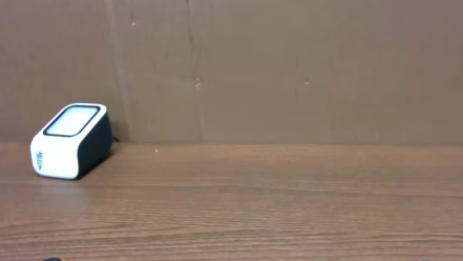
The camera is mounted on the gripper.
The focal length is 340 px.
Width-wise, the scanner at (x=70, y=140) comes in at 6 inches.
As the crow flies, the scanner at (x=70, y=140) to the worktop at (x=281, y=226) is 14 inches.
When the worktop at (x=281, y=226) and the scanner at (x=70, y=140) are compared by distance to the camera, the closer is the worktop.
